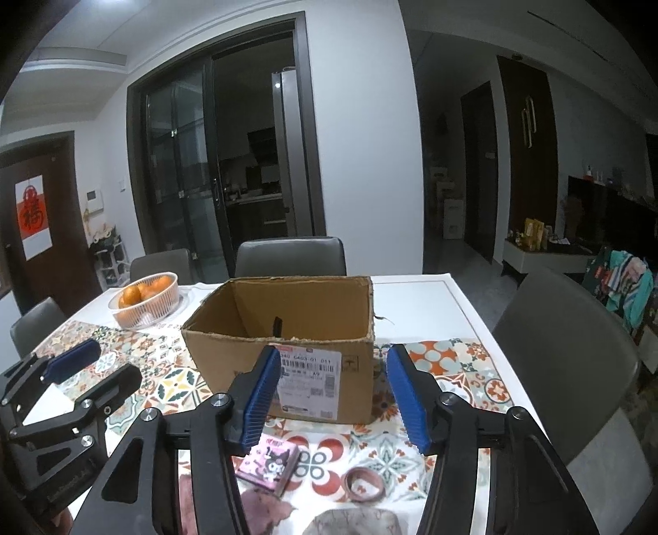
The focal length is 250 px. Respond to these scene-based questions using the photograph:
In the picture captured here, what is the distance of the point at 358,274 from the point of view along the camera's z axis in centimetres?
157.7

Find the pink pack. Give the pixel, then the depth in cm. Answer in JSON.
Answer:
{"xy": [269, 463], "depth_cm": 22.2}

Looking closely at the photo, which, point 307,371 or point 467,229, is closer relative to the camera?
point 307,371

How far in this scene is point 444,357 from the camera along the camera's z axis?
38.8 cm

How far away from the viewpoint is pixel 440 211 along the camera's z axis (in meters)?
3.286

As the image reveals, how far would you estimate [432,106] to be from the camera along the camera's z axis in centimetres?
283.2

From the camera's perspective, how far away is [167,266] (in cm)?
81.7

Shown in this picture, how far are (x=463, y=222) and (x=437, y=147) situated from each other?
119.5cm

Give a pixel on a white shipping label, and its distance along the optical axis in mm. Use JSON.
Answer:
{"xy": [309, 381], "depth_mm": 259}

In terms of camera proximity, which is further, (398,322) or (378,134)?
(378,134)

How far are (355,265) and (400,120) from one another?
91.4cm

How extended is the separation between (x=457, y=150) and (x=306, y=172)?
9.099ft

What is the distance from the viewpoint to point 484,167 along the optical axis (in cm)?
235.7

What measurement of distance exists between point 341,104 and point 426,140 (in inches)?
103.13

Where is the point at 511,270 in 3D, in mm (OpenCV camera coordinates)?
(1752, -122, 2032)

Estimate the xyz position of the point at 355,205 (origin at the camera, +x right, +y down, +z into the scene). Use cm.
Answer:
(12.9, -44.1, 139.7)

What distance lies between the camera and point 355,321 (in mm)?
382

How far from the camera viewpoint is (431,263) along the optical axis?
260.2 cm

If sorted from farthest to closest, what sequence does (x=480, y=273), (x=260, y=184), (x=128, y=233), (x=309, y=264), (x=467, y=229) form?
(x=260, y=184), (x=467, y=229), (x=480, y=273), (x=128, y=233), (x=309, y=264)
